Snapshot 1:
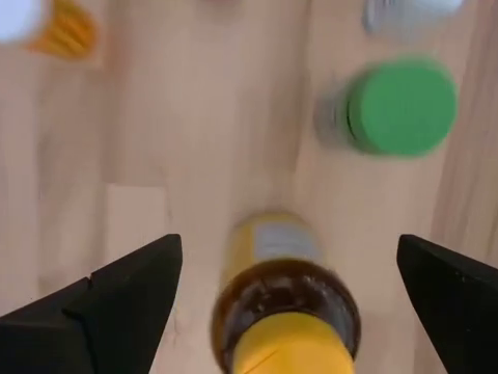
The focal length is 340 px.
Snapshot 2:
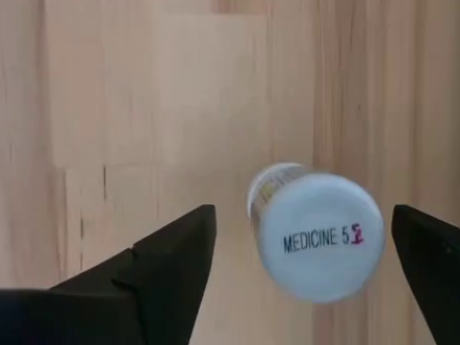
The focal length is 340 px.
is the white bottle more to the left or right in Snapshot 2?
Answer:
Right.
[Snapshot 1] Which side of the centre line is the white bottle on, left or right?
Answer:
Right.
